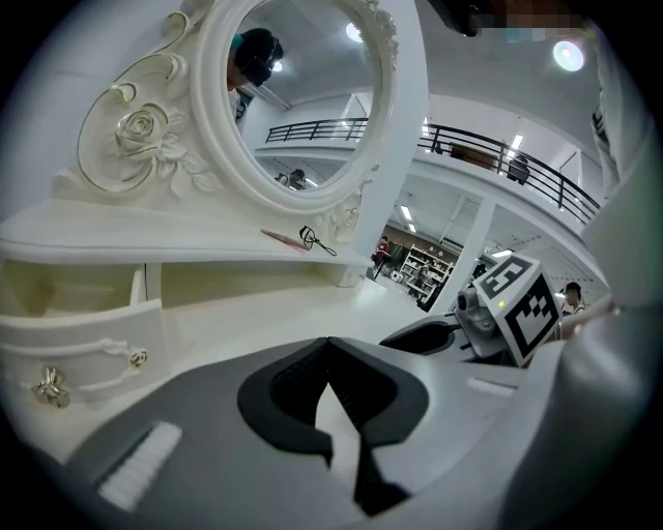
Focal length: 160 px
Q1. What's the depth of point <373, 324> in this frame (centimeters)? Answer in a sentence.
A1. From the viewpoint of this photo, point <373, 324> is 31.4 centimeters away.

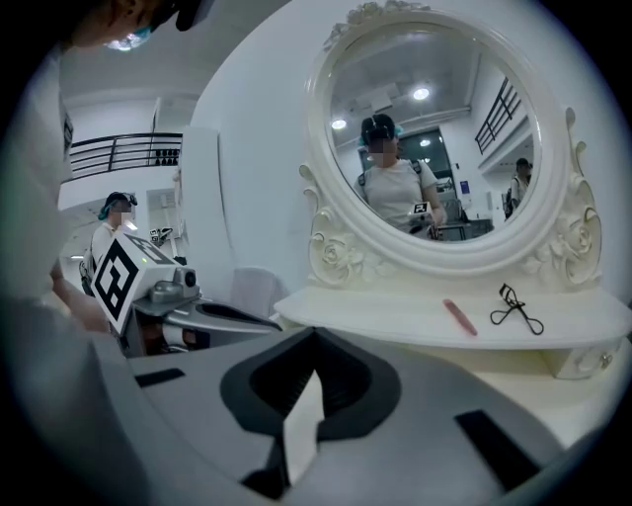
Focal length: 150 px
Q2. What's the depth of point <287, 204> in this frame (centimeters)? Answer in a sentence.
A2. From the viewpoint of this photo, point <287, 204> is 47.5 centimeters away.

